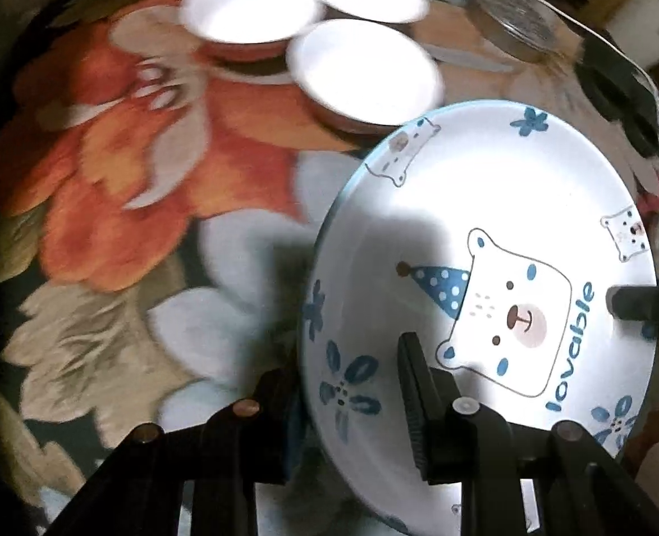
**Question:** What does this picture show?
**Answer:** It shows a robot gripper at a decorated plate on a flowery tablecloth, with some small bowls nearby.

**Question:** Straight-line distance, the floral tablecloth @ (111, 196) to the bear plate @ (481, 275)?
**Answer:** 23.7 centimetres

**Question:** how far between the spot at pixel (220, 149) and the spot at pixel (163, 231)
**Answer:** 7.1 centimetres

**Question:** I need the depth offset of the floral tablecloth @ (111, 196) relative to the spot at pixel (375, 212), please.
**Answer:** 8.8 centimetres

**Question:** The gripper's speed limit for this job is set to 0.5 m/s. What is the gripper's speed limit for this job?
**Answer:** The gripper's speed limit is 0.5 m/s.

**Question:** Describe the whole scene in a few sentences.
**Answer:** A white plate with a cartoon bear and blue flowers lies on a tablecloth with a large floral print. Several small bowls with white insides sit beyond it, near the top of the view. Black gripper parts reach in from the bottom edge, over the plate and the cloth.

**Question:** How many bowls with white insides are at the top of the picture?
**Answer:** Three bowls.

